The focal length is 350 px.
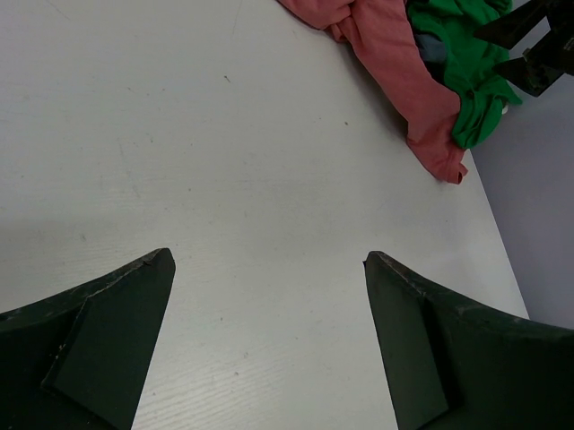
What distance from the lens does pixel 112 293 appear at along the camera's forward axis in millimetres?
99

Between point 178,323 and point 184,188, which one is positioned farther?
point 184,188

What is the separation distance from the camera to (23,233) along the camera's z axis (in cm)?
28.1

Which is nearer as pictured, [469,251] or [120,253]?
[120,253]

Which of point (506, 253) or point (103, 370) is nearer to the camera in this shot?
point (103, 370)

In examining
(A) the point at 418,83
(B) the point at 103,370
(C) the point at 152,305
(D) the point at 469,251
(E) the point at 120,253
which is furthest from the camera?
(D) the point at 469,251

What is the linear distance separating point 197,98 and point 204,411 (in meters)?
0.333

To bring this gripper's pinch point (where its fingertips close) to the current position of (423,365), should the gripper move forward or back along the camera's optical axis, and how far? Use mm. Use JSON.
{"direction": "back", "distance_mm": 60}

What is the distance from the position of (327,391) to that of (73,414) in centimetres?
36.7

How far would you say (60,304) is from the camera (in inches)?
3.44

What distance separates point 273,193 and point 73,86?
236 millimetres

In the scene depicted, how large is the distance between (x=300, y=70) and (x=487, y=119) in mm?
374

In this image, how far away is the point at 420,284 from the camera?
0.102 metres

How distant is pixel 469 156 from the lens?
769 millimetres

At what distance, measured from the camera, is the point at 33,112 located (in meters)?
0.310

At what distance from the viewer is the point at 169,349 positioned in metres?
0.318

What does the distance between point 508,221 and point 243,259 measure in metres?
0.687

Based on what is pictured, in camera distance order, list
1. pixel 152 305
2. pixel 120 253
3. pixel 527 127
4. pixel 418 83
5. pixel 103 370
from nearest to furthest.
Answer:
1. pixel 103 370
2. pixel 152 305
3. pixel 120 253
4. pixel 418 83
5. pixel 527 127

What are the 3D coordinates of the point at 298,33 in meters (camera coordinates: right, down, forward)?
(0.028, -0.291, 0.550)

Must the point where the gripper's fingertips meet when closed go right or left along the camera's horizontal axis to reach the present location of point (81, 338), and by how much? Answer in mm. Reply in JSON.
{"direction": "left", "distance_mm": 42}

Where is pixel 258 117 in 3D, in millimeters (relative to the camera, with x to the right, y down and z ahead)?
(-28, -130, 456)

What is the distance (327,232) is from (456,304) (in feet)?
1.248

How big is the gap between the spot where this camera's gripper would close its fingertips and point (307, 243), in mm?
296

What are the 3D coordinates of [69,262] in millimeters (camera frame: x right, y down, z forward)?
(-177, 37, 294)

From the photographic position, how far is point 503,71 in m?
0.557

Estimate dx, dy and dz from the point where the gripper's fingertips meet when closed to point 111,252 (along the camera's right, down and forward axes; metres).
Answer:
(-0.146, 0.014, 0.164)

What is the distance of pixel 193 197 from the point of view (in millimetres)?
373
